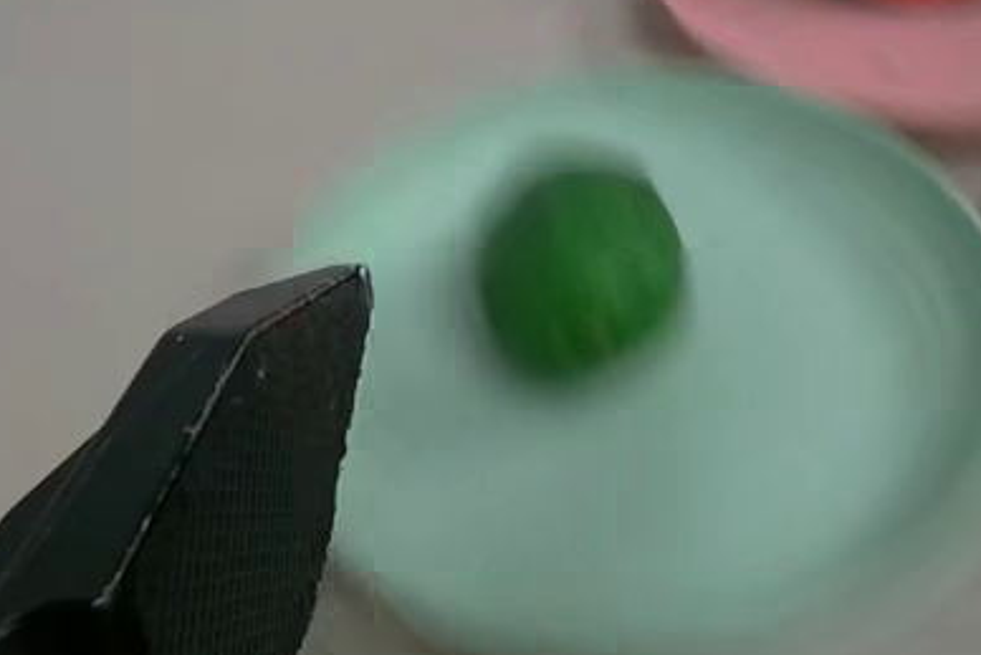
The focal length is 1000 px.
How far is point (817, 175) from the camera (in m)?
0.290
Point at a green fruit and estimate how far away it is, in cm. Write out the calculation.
Position in the image: (580, 264)
Edge pixels: (484, 313), (670, 220)
Apparent size = √((670 - 484)² + (313 - 220)²) = 208 px
True size ≈ 5.0 cm
Distance from the camera = focal length × true size / apparent size = 1000 × 5.0 / 208 = 24.0 cm
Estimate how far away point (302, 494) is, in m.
0.082
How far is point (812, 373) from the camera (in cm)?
24.7
